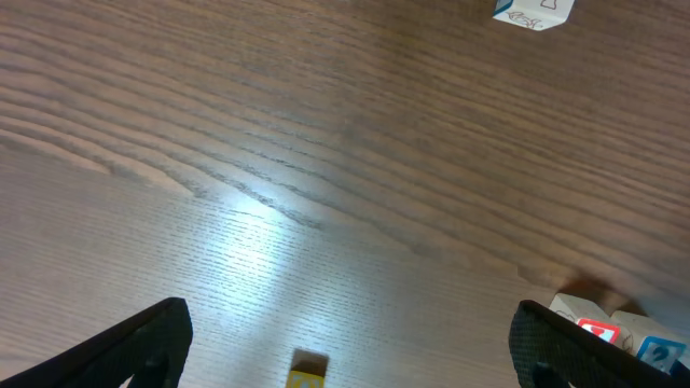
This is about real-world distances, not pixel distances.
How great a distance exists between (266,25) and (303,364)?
258 mm

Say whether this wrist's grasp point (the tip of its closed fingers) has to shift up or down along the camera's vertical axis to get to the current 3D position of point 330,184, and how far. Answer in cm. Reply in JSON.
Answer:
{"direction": "up", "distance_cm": 4.0}

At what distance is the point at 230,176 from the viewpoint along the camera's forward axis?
9.62 inches

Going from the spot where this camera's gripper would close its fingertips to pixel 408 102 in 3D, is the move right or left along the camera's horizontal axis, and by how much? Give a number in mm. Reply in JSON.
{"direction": "right", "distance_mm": 40}

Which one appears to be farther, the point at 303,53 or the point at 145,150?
the point at 145,150

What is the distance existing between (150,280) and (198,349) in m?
0.071

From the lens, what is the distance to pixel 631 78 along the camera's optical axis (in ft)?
0.706

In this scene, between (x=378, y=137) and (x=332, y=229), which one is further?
(x=332, y=229)

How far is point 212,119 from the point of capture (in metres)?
0.233

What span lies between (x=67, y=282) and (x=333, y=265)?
214mm

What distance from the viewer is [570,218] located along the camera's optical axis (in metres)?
0.243

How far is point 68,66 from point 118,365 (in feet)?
0.791

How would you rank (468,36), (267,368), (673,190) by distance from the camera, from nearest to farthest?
(468,36) → (673,190) → (267,368)

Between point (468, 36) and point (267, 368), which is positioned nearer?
point (468, 36)

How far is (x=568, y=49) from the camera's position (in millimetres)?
212

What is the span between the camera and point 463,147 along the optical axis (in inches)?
9.13

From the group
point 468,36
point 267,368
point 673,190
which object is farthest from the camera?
point 267,368

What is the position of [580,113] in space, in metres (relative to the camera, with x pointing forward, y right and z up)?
(0.222, 0.150, 0.052)

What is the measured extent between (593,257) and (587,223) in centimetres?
2.8

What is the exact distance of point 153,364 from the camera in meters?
0.081

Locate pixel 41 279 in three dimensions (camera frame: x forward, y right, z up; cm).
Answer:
(27.6, -24.4, -6.8)

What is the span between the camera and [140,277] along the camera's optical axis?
272 millimetres

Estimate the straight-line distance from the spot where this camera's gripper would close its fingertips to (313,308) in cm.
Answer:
18.8

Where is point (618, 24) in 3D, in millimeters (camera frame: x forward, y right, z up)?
(207, 162, 102)

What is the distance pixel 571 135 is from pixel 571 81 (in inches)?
1.34

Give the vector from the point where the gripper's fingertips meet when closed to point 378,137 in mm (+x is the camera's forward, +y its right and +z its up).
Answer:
(137, 22, 71)

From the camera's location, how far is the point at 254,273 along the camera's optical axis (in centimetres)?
26.6
